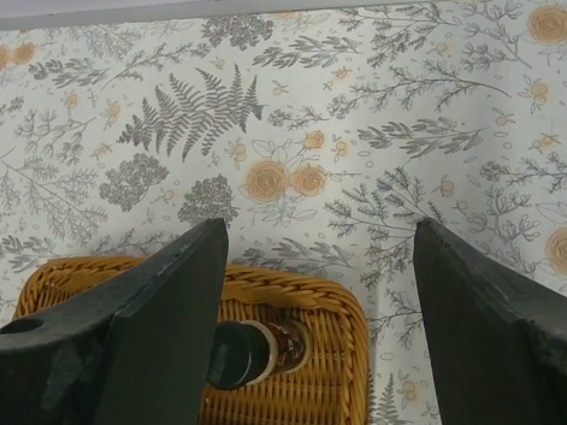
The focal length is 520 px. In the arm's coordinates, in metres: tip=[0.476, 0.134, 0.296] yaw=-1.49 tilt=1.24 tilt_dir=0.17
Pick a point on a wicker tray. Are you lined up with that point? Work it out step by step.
Wicker tray: at (302, 411)
Where the gripper would land if lowered straight down: (409, 312)
Error right in the image ≈ -0.086 m
Error up in the image ≈ -0.073 m
Image right, in the arm's axes = (cos(yaw), sin(yaw)) = (cos(-1.49), sin(-1.49)) = (0.081, -0.997)
Image up, in the arm's axes = (-sin(yaw), cos(yaw)) = (0.997, 0.081)
Move = error right × image right + error up × image up = -0.086 × (0.081, -0.997) + (-0.073) × (0.997, 0.081) = (-0.080, 0.080) m
Target = tip + move = (0.476, 0.134) + (-0.080, 0.080) = (0.396, 0.214) m
Distance to move = √((-0.080)² + 0.080²) = 0.113 m
Lined up (within 0.02 m)? 0.113 ≥ 0.02, so no
